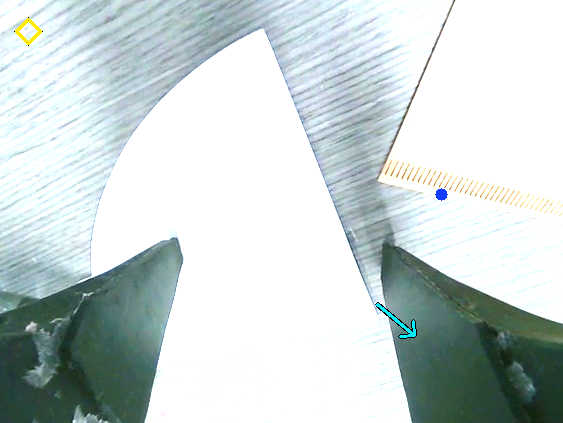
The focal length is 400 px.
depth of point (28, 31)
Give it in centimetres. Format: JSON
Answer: {"estimate_cm": 11.6}
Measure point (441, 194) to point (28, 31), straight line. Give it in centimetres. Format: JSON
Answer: {"estimate_cm": 13.9}
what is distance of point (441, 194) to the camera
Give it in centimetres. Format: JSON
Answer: {"estimate_cm": 13.7}
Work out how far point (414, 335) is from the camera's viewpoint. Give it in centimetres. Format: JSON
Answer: {"estimate_cm": 11.2}
